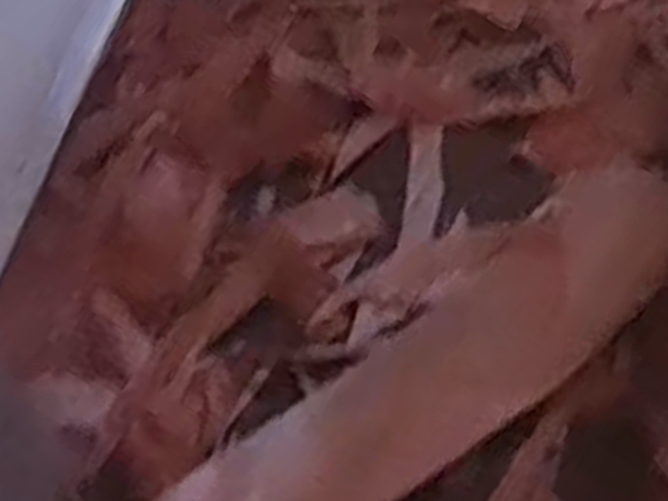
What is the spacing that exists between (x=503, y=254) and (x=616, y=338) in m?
0.197

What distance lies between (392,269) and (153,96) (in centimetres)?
40.7

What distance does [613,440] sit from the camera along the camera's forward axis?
1.445 m

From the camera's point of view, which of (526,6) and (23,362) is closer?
(23,362)

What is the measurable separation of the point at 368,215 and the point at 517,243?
207mm

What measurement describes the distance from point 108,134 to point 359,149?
1.153ft

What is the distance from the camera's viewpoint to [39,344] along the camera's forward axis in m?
1.480

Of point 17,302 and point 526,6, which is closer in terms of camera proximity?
point 17,302

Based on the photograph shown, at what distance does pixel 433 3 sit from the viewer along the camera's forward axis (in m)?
1.860

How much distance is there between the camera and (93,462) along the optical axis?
1404 millimetres

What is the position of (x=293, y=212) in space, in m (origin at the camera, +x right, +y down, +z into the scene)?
(-0.056, -0.053, 1.659)

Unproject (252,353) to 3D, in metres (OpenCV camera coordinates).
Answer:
(-0.103, 0.130, 1.519)

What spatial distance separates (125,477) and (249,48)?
65.8cm

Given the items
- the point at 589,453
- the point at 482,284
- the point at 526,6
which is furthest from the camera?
the point at 526,6

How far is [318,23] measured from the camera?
5.922ft

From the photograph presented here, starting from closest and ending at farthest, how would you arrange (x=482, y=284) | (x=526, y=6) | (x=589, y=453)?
1. (x=589, y=453)
2. (x=482, y=284)
3. (x=526, y=6)

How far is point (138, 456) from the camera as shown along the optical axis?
1.450m

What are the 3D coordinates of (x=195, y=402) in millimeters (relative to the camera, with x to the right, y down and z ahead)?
(-172, 189, 1487)

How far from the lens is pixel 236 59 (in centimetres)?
173.2

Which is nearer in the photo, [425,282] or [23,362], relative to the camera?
[23,362]

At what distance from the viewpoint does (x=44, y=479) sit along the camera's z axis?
1388 millimetres

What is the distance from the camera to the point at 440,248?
165.0cm

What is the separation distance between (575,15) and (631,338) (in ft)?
1.782
